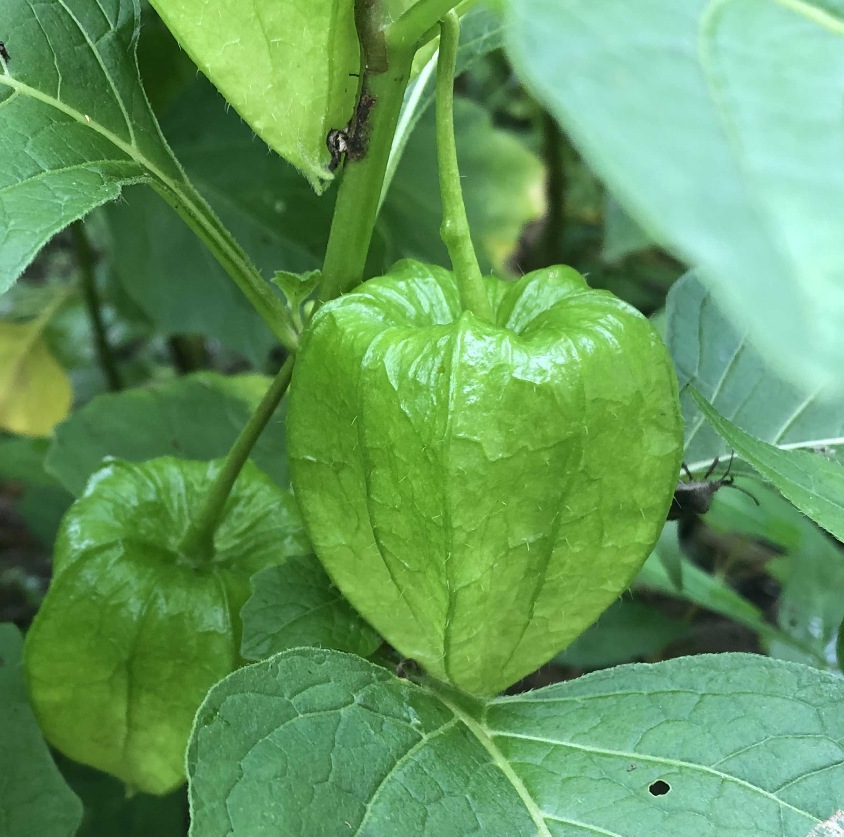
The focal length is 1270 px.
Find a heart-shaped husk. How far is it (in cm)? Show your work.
Position in the image: (483, 464)
Edges: (446, 271), (493, 690)
Size in pixels = √((493 − 446)² + (690 − 271)²) = 422 px
Actual size ≈ 4.8 cm
Depth = focal length × actual size ÷ size in pixels = 1270 × 4.8 ÷ 422 = 14.4 cm
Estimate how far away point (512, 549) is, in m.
0.144
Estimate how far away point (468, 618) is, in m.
0.146
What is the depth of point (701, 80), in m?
0.100
